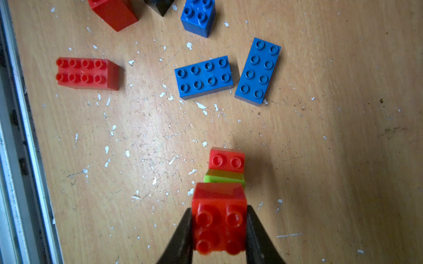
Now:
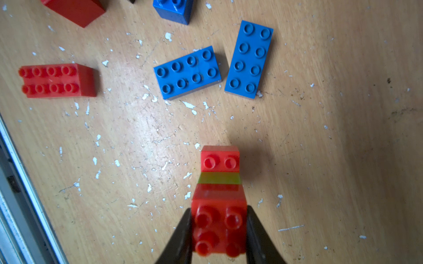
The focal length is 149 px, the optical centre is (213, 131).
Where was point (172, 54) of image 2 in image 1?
[191, 61]
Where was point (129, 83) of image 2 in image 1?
[149, 82]
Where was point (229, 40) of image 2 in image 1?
[242, 53]
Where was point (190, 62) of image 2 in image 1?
[207, 67]
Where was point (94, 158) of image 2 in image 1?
[107, 147]
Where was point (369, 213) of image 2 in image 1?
[366, 227]
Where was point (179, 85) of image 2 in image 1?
[195, 86]
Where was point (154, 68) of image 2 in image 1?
[175, 69]
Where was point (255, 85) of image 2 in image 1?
[262, 92]
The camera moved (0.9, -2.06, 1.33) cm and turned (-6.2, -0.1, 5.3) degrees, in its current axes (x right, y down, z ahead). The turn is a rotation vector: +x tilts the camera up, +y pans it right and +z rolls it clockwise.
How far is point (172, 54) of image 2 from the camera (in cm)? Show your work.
Same point in image 1: (191, 61)
Lens distortion: small, but non-square pixels can throw off triangulation
Depth: about 16.5 cm
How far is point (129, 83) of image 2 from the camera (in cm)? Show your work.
Same point in image 1: (149, 82)
Lens distortion: small
Corrected for the turn = (149, 82) rotated by (6.2, 0.1, -5.3) degrees = (142, 70)
Parallax in x = 142 - 129 = 13 px
Pixels from centre = 142 - 213 = -71 px
Depth = (focal length * move right - pixels from centre * move ahead) / parallax = (149 * 0.9 - (-71) * 1.33) / 13 = (134.1 - (-94.43)) / 13 = 228.53 / 13 = 17.6 cm
